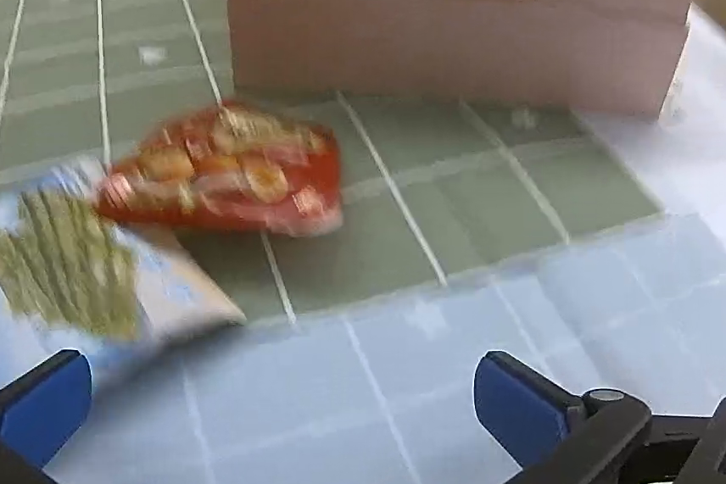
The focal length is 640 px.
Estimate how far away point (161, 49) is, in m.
0.31
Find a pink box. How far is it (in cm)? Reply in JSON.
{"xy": [523, 30], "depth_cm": 24.2}
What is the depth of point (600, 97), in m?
0.26
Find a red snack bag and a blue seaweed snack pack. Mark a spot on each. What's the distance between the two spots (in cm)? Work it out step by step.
Red snack bag: pixel (221, 168), depth ≈ 21.1 cm
Blue seaweed snack pack: pixel (38, 279), depth ≈ 18.3 cm
Gap in the image plane ≈ 6.5 cm
Depth gap = 21.1 − 18.3 = 2.8 cm
Total distance = √(gap in the image plane² + depth gap²) = √(6.5² + 2.8²) = 7.1 cm
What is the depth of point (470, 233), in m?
0.21
